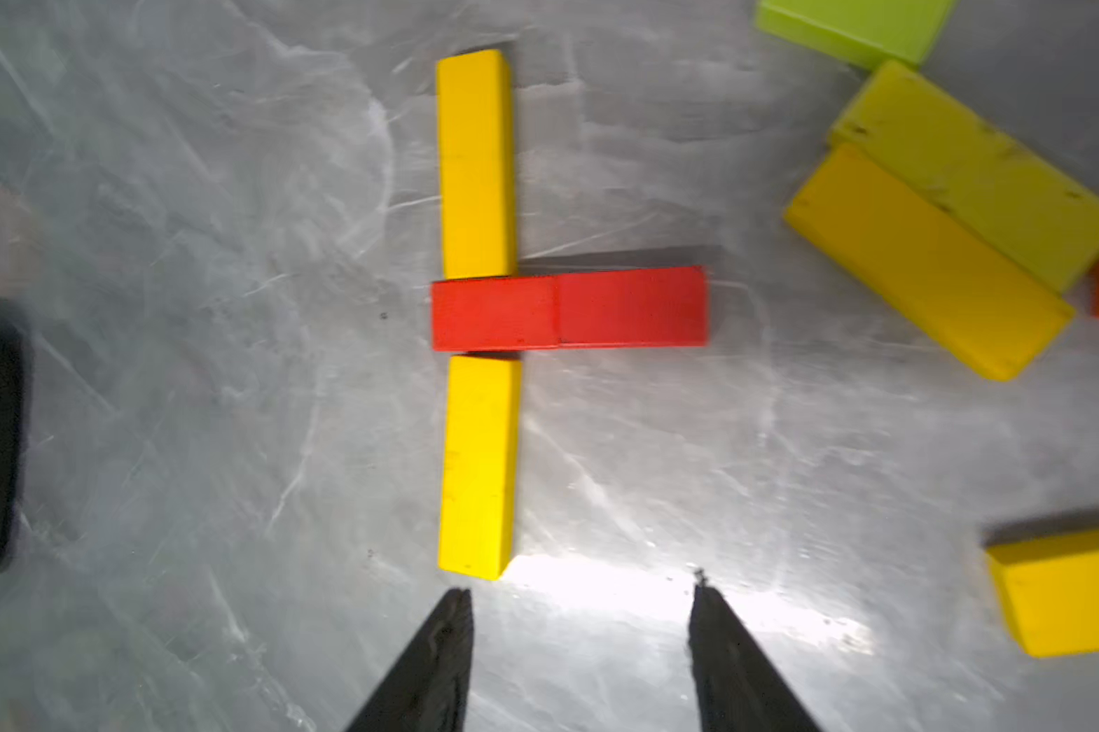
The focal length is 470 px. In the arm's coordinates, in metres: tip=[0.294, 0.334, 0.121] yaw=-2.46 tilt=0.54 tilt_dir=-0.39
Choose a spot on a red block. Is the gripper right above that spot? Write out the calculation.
Red block: pixel (632, 308)
Where the gripper would land: (634, 478)
Gap right in the picture: about 0.001 m
Gap up in the picture: about 0.066 m
Picture right, in the arm's axes = (cos(yaw), sin(yaw)) = (cos(-2.46), sin(-2.46)) = (-0.777, -0.630)
Picture up, in the arm's axes = (-sin(yaw), cos(yaw)) = (0.630, -0.777)
Move = gap right * picture right + gap up * picture up = 0.001 * (-0.777, -0.630) + 0.066 * (0.630, -0.777) = (0.041, -0.052) m
New position = tip + move = (0.294, 0.334) + (0.041, -0.052) = (0.335, 0.282) m
Distance to move = sqrt(0.041^2 + (-0.052)^2) = 0.066 m
Lined up (within 0.02 m)? 0.066 >= 0.02, so no
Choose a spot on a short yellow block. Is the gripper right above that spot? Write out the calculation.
Short yellow block: pixel (908, 250)
Where the gripper would land: (634, 478)
Gap right in the picture: about 0.096 m
Gap up in the picture: about 0.085 m
Picture right, in the arm's axes = (cos(yaw), sin(yaw)) = (cos(-2.46), sin(-2.46)) = (-0.777, -0.630)
Picture up, in the arm's axes = (-sin(yaw), cos(yaw)) = (0.630, -0.777)
Move = gap right * picture right + gap up * picture up = 0.096 * (-0.777, -0.630) + 0.085 * (0.630, -0.777) = (-0.021, -0.127) m
New position = tip + move = (0.294, 0.334) + (-0.021, -0.127) = (0.273, 0.207) m
Distance to move = sqrt((-0.021)^2 + (-0.127)^2) = 0.129 m
Lined up (within 0.02 m)? 0.129 >= 0.02, so no
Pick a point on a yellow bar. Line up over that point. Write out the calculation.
Yellow bar: pixel (478, 241)
Where the gripper would land: (634, 478)
Gap right in the picture: about -0.066 m
Gap up in the picture: about 0.095 m
Picture right, in the arm's axes = (cos(yaw), sin(yaw)) = (cos(-2.46), sin(-2.46)) = (-0.777, -0.630)
Picture up, in the arm's axes = (-sin(yaw), cos(yaw)) = (0.630, -0.777)
Move = gap right * picture right + gap up * picture up = -0.066 * (-0.777, -0.630) + 0.095 * (0.630, -0.777) = (0.111, -0.032) m
New position = tip + move = (0.294, 0.334) + (0.111, -0.032) = (0.405, 0.302) m
Distance to move = sqrt(0.111^2 + (-0.032)^2) = 0.116 m
Lined up before the move (within 0.02 m)? 0.116 >= 0.02, so no
